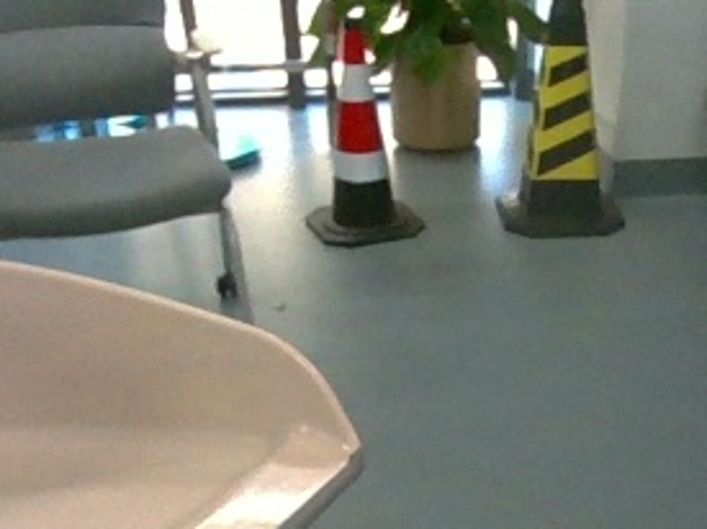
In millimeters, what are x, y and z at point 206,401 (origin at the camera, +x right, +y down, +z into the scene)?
(-40, 39, 292)

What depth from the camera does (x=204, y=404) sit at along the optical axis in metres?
0.293

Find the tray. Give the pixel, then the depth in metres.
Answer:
(16, 463), 0.295 metres

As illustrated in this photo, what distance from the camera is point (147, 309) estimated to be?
307 mm

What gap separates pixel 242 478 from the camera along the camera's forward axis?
272mm

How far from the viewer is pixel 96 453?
0.294m

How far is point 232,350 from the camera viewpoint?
292 millimetres

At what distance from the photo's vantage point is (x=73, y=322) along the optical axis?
1.006ft

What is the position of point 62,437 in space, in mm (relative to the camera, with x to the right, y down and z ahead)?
(-80, 49, 300)

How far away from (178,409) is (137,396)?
1.3 centimetres

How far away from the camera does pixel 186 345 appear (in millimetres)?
296

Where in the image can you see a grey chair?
[55,55]

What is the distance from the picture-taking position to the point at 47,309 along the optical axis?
0.309 metres
